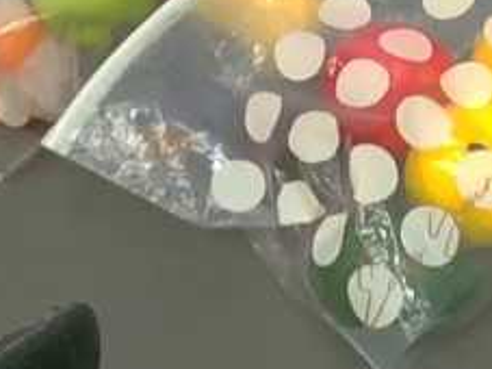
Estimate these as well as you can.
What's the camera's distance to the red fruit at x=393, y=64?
44.6 centimetres.
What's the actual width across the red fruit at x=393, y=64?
6.4 centimetres.
